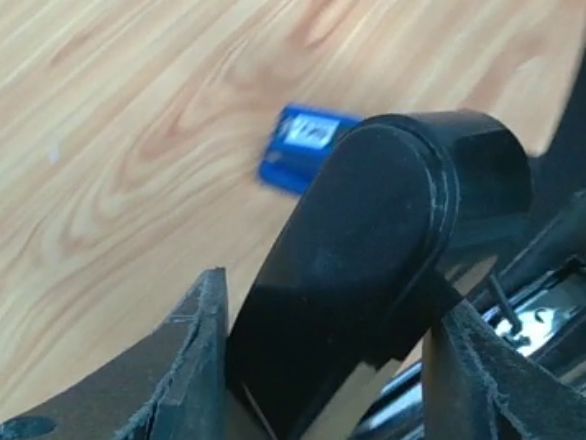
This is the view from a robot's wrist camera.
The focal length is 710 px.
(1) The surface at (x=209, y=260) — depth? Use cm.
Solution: The z-distance from the camera to the surface at (x=209, y=260) is 32.7 cm.
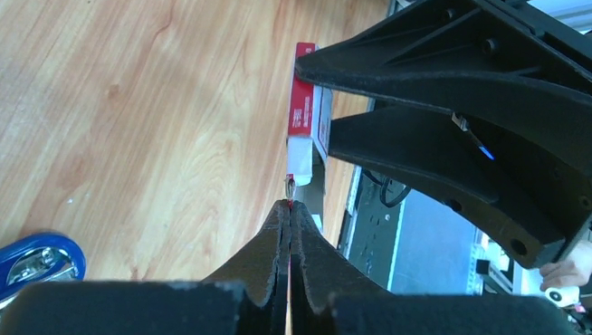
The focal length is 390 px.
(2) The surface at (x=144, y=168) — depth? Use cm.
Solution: The z-distance from the camera to the surface at (x=144, y=168) is 23.3 cm.
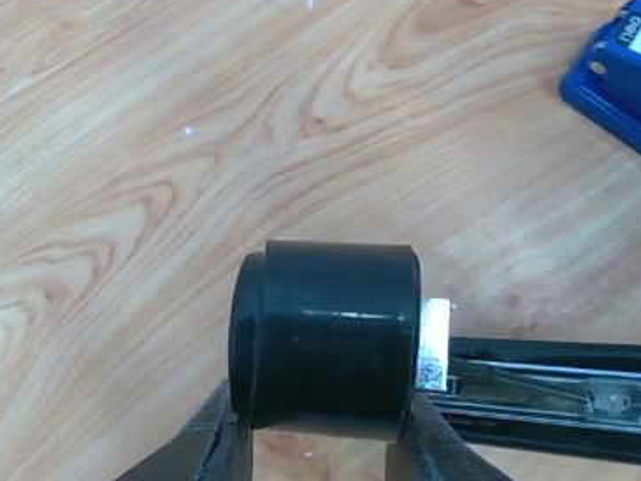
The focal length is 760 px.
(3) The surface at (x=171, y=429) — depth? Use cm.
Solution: The z-distance from the camera to the surface at (x=171, y=429) is 25.3 cm.
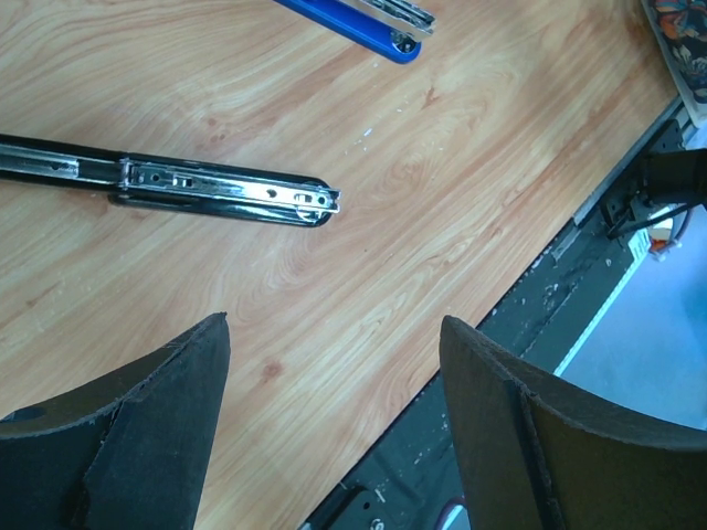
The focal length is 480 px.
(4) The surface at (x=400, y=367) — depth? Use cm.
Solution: The z-distance from the camera to the surface at (x=400, y=367) is 41.2 cm.
